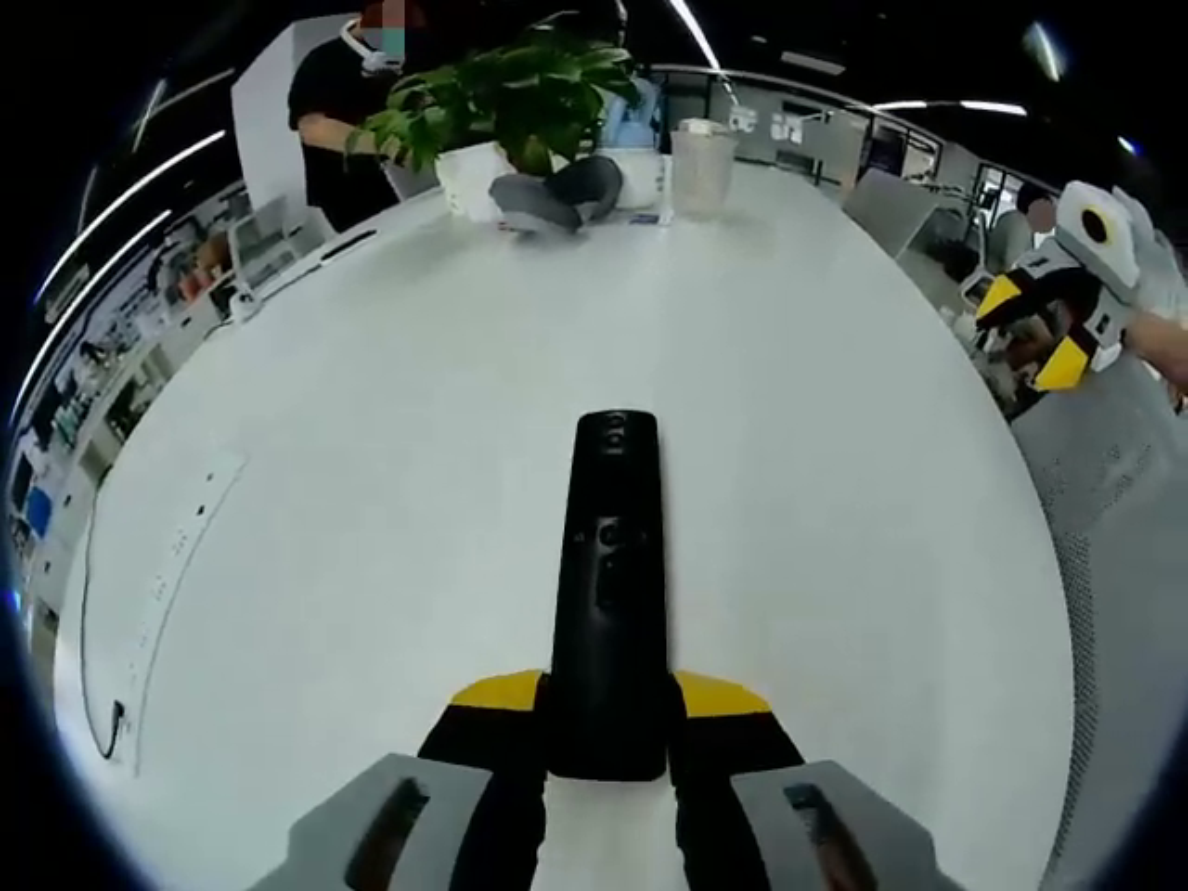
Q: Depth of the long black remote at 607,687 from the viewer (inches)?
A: 4.0 in.
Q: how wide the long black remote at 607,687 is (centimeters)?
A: 3.3 cm.
